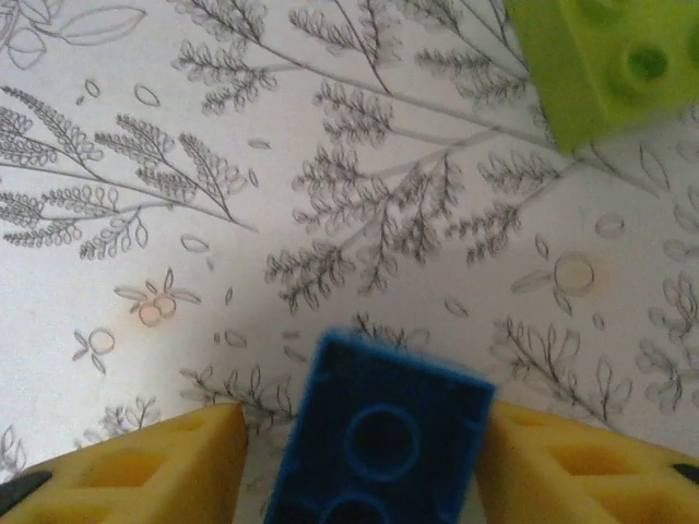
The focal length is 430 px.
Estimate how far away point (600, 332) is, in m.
0.095
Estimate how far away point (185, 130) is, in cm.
9.9
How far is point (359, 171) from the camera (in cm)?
9.8
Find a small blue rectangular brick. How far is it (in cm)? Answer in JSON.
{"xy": [384, 447], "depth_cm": 8.0}
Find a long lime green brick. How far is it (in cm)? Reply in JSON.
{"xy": [613, 62], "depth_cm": 7.8}
